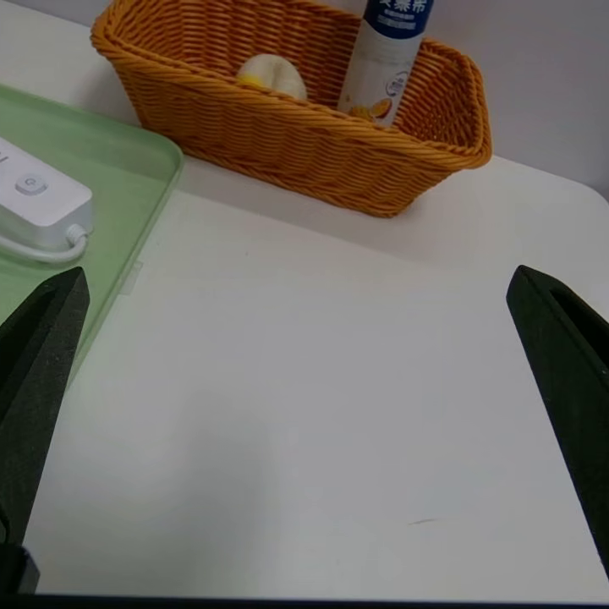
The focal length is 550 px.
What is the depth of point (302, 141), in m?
0.394
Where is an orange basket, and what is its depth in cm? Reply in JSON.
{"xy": [178, 43], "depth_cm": 50.5}
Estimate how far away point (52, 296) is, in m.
0.112
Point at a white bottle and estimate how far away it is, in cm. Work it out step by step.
Location: (374, 52)
Edge pixels: (354, 47), (413, 64)
Apparent size = √((413 − 354)² + (64 − 47)²) = 61 px
Actual size ≈ 4.7 cm
Depth = focal length × actual size ÷ apparent size = 550 × 4.7 ÷ 61 = 42.4 cm
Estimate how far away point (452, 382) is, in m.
0.355
